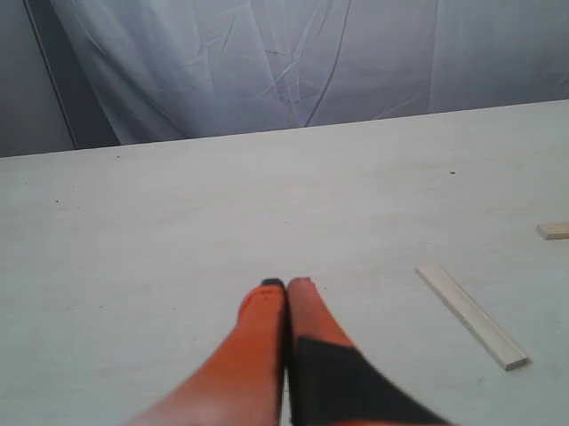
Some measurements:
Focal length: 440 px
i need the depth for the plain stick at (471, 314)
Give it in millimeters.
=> 344 millimeters
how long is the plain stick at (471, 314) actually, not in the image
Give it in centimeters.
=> 11.2 centimeters
